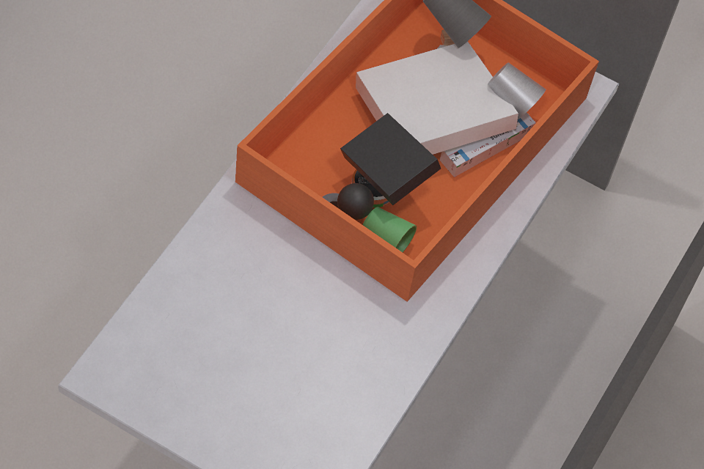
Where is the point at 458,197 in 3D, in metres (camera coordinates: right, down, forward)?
(0.200, -0.070, 3.267)

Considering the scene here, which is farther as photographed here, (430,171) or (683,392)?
(683,392)

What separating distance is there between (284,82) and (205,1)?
0.31m

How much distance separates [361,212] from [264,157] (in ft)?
0.66

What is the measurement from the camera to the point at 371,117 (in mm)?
3346

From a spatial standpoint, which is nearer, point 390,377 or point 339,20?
point 390,377

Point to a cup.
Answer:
(516, 89)

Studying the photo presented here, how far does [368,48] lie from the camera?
11.166ft

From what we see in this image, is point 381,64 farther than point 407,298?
Yes

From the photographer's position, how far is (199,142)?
413.4cm

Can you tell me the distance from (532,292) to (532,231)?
0.16 m

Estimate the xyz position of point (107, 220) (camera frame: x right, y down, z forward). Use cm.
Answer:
(-56.2, -3.1, 399.7)

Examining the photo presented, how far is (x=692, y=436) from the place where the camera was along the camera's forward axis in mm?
3837

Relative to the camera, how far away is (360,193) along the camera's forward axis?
312.6 centimetres

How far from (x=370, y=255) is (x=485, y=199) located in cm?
24.7

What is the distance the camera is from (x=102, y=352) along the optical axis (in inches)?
119.47

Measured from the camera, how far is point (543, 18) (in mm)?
3820

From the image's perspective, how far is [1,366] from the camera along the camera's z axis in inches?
148.82

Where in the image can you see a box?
(438,97)
